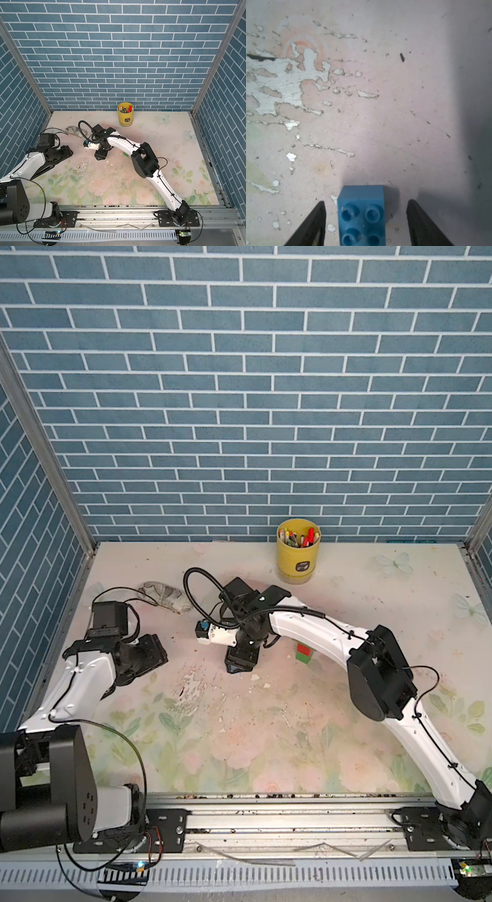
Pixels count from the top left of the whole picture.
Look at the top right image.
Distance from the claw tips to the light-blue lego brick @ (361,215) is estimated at 6 millimeters.
